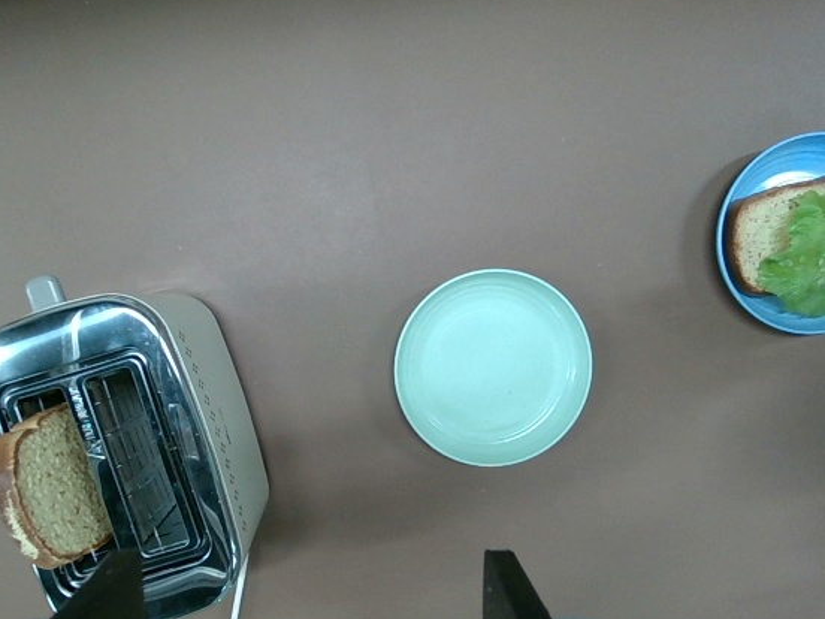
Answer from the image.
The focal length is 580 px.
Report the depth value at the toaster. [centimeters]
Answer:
41.1
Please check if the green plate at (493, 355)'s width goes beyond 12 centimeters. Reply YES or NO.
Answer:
YES
